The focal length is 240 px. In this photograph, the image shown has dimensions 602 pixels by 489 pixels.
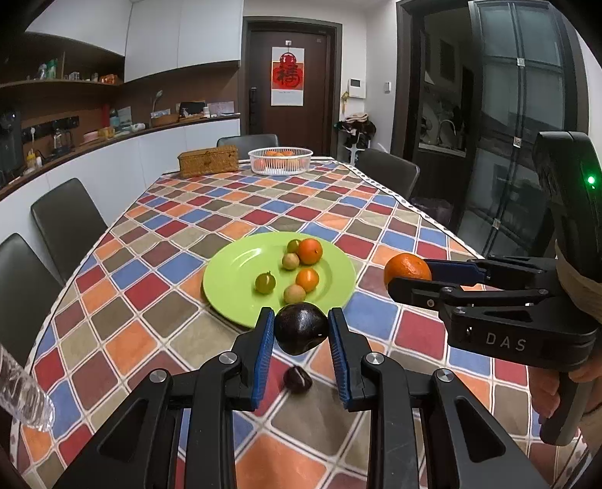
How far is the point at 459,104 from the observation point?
214.8cm

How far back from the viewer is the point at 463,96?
6.846 ft

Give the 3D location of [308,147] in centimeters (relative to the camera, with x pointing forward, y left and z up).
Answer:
(243.7, -8.4, 106.0)

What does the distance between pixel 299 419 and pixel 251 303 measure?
163 mm

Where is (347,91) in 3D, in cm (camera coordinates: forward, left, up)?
(201.1, -47.4, 156.2)

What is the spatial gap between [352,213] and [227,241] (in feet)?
1.008

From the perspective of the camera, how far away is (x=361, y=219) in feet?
1.765

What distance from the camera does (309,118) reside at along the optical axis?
227.0 centimetres

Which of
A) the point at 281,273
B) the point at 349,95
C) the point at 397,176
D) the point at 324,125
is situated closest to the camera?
the point at 281,273

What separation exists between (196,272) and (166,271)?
0.060 metres

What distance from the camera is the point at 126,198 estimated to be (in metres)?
1.350

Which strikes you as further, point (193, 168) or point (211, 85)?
point (211, 85)

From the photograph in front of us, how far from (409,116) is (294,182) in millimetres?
1569

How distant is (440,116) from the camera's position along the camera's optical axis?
2224 millimetres

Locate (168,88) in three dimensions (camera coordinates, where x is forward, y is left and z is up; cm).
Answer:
(156.1, 120.6, 144.5)

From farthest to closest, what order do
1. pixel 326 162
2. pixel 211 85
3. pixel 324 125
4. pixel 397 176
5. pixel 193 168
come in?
pixel 324 125 → pixel 211 85 → pixel 326 162 → pixel 193 168 → pixel 397 176

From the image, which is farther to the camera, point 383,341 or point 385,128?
point 385,128

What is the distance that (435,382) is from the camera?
0.058 meters

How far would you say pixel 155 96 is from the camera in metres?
1.555

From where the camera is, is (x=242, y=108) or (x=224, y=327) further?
(x=242, y=108)

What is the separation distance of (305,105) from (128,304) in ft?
8.114

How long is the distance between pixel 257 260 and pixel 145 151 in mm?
1925

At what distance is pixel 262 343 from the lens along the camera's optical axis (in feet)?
0.281
